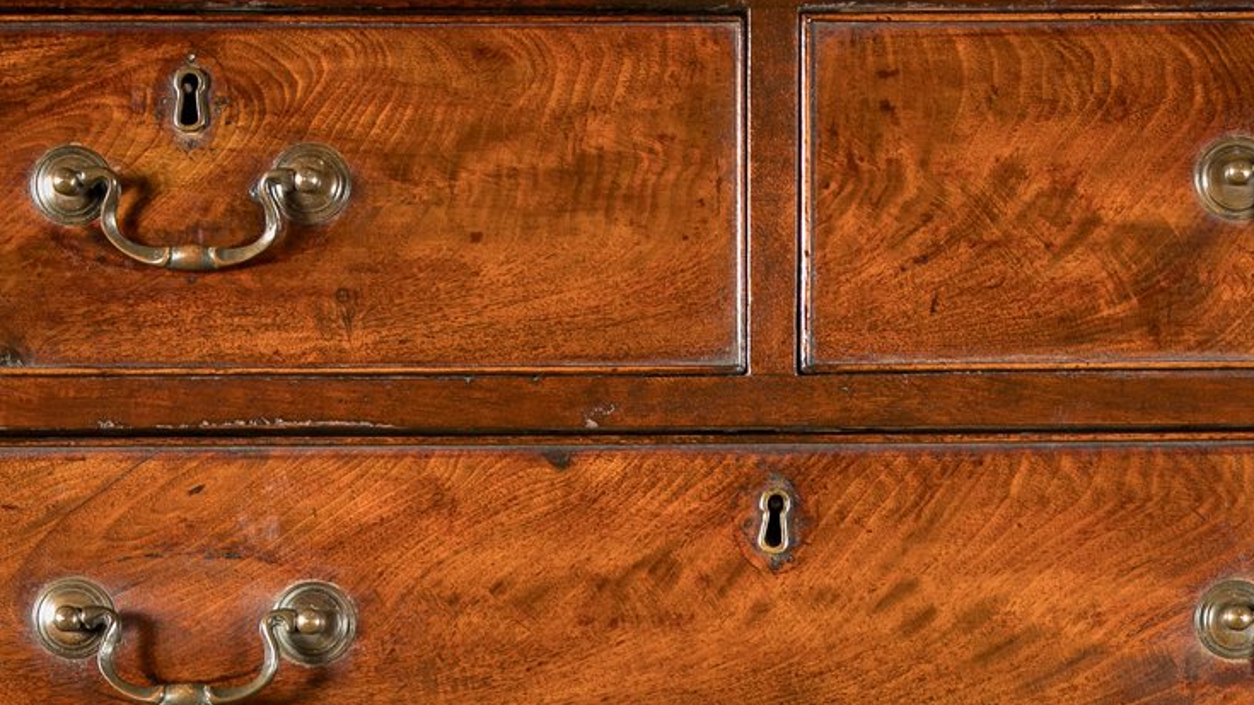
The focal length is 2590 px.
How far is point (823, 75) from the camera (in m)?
1.11
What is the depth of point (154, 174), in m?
1.11
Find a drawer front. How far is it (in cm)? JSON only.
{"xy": [1128, 238], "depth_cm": 111.8}
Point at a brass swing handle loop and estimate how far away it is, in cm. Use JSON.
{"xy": [280, 634], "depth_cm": 109.6}
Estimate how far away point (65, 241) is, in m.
1.11
